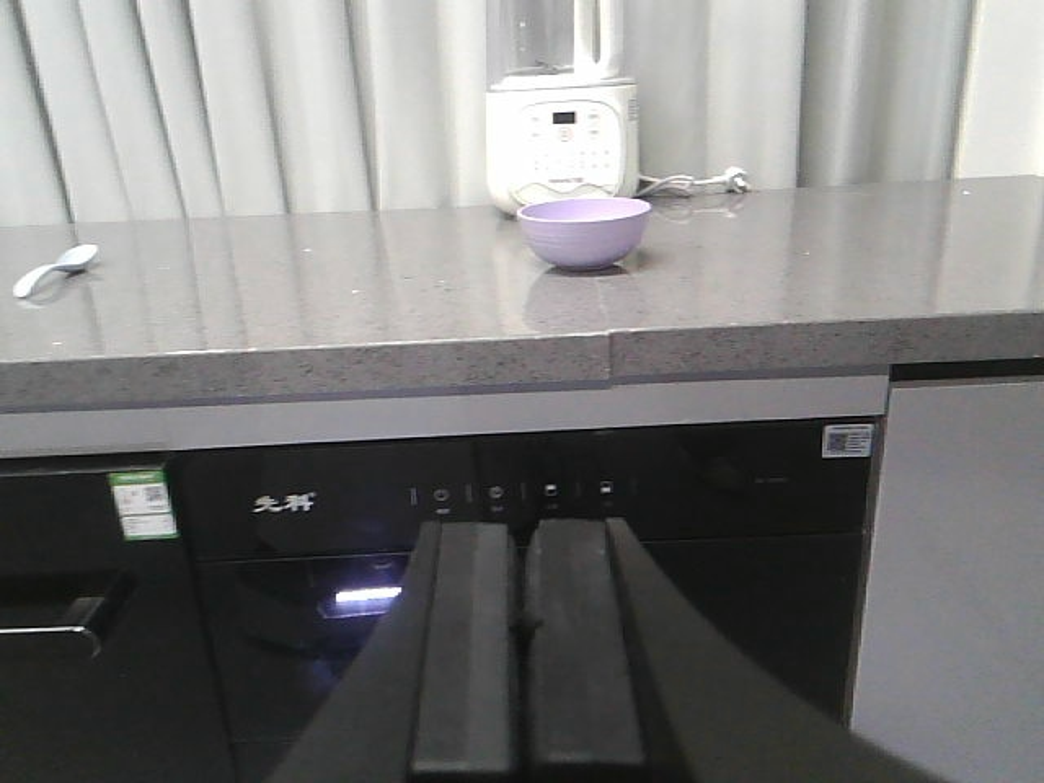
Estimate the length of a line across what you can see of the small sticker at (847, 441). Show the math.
Physical size: about 4.0 cm
Endpoints: (822, 441), (871, 441)
Apparent size = 871 - 822 = 49 px
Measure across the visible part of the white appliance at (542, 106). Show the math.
Physical size: about 19.3 cm
Endpoints: (486, 106), (637, 106)
Apparent size = 637 - 486 = 151 px
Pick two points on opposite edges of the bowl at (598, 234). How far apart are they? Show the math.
Physical size: about 11.5 cm
Endpoints: (524, 234), (641, 234)
Apparent size = 641 - 524 = 117 px
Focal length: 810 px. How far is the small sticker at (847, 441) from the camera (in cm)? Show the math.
Depth = focal length * physical size / apparent size = 810 * 4.0 / 49 = 66.1 cm
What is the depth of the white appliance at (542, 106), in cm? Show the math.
Depth = focal length * physical size / apparent size = 810 * 19.3 / 151 = 103.5 cm
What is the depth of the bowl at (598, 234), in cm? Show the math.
Depth = focal length * physical size / apparent size = 810 * 11.5 / 117 = 79.6 cm
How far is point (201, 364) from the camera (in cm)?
64.6
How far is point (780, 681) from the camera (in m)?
0.764
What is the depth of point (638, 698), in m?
0.080
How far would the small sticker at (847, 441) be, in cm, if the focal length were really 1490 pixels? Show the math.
Depth = focal length * physical size / apparent size = 1490 * 4.0 / 49 = 121.6 cm
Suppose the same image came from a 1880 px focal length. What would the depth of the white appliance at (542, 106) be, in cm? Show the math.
Depth = focal length * physical size / apparent size = 1880 * 19.3 / 151 = 240.3 cm
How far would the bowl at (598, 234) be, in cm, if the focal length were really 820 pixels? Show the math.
Depth = focal length * physical size / apparent size = 820 * 11.5 / 117 = 80.6 cm
